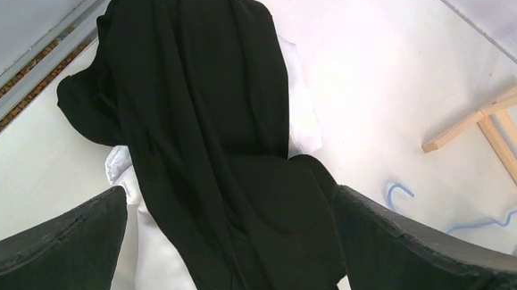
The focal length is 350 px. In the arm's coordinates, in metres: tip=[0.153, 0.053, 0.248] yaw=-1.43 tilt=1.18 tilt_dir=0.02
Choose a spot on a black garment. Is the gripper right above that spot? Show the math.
Black garment: pixel (184, 86)
Going straight down, the gripper lands at: (177, 223)
Error right in the picture ≈ 0.000 m
Error up in the picture ≈ 0.124 m
Picture right, in the arm's axes = (cos(yaw), sin(yaw)) = (cos(-1.43), sin(-1.43)) = (0.140, -0.990)
Picture up, in the arm's axes = (-sin(yaw), cos(yaw)) = (0.990, 0.140)
Move = error right · picture right + error up · picture up = 0.000 · (0.140, -0.990) + 0.124 · (0.990, 0.140) = (0.123, 0.017) m
New position = tip + move = (0.153, 0.053) + (0.123, 0.017) = (0.276, 0.070) m
Distance to move = √(0.123² + 0.017²) = 0.124 m
Lined up (within 0.02 m)? 0.124 ≥ 0.02, so no
